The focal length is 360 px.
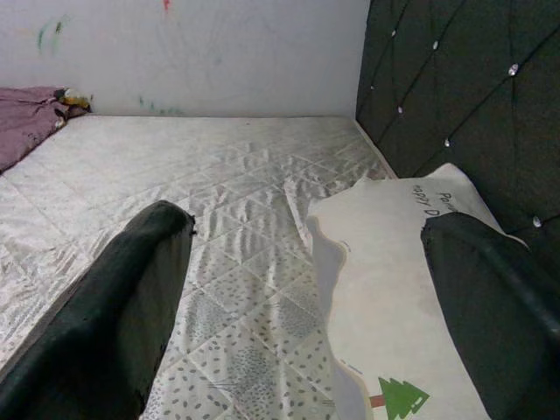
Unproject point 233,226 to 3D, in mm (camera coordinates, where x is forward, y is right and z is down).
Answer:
(803, -106, 45)

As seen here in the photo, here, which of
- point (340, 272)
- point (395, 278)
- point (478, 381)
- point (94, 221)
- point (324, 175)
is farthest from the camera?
point (324, 175)

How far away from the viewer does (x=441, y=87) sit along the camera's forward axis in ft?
2.543

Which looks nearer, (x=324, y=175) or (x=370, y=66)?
(x=324, y=175)

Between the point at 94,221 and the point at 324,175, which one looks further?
the point at 324,175

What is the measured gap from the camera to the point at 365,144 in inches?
46.68

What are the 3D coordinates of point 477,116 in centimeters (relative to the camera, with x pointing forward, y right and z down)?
(66.1, 36.4, -16.5)

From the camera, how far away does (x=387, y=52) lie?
1067 millimetres

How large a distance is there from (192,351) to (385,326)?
0.292m

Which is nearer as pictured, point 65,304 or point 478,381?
point 65,304

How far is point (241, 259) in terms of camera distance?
27.96 inches

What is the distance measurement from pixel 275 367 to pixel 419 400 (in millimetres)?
230

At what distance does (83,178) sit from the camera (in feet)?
3.138

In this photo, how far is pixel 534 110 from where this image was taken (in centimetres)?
53.1

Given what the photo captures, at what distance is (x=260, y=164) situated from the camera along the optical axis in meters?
1.055

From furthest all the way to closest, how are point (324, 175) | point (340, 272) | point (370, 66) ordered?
point (370, 66) → point (324, 175) → point (340, 272)

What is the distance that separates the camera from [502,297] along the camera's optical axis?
0.071 meters

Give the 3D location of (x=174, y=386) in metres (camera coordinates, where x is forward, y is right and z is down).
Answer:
(0.486, -0.145, 0.246)

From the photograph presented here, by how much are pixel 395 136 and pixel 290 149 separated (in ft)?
1.059

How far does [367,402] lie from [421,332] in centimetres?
9.4

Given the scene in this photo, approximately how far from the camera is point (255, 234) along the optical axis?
77.8 centimetres

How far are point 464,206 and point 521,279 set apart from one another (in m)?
0.582

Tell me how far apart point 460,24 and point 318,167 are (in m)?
0.486
